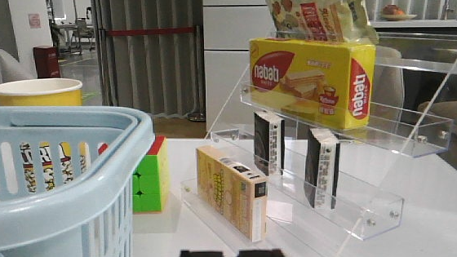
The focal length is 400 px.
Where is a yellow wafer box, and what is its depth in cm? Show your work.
Location: (316, 81)
Opposite edges: (308, 119), (313, 40)
Apparent span = sqrt((313 - 308)**2 + (119 - 40)**2) = 79 px
Actual span ~ 9.2 cm
Distance = focal length * actual span / apparent span = 400 * 9.2 / 79 = 46.6 cm
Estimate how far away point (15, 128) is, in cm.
39.0
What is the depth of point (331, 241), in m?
0.51
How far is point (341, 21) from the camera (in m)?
0.47
